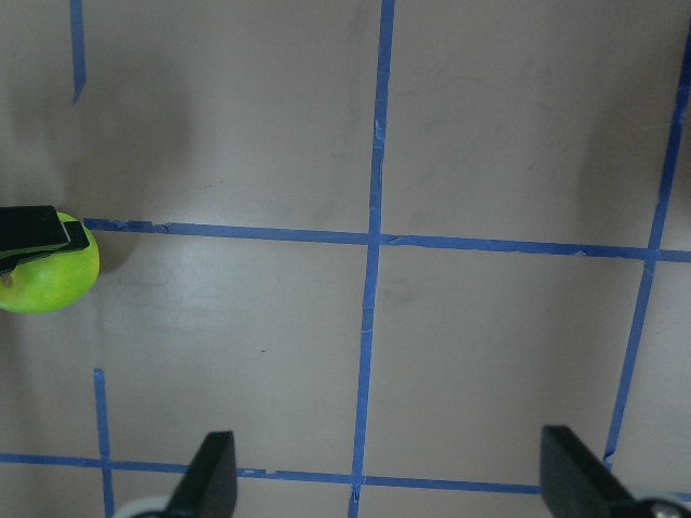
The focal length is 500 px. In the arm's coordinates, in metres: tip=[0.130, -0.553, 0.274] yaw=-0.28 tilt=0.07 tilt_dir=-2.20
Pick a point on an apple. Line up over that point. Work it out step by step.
Apple: pixel (44, 285)
Where the gripper would land: (370, 268)
Gap right in the picture ≈ -0.235 m
Gap up in the picture ≈ 0.007 m (measured in the arm's xy plane; from this camera angle, the point appears below the landing spot)
Picture right, in the arm's axes = (cos(yaw), sin(yaw)) = (cos(-0.28), sin(-0.28)) = (0.961, -0.276)
Picture up, in the arm's axes = (-sin(yaw), cos(yaw)) = (0.276, 0.961)
Move = gap right × picture right + gap up × picture up = -0.235 × (0.961, -0.276) + 0.007 × (0.276, 0.961) = (-0.224, 0.072) m
Target = tip + move = (0.130, -0.553) + (-0.224, 0.072) = (-0.094, -0.481) m
Distance to move = √((-0.224)² + 0.072²) = 0.235 m
Lined up before the move (within 0.02 m)? 0.235 ≥ 0.02, so no
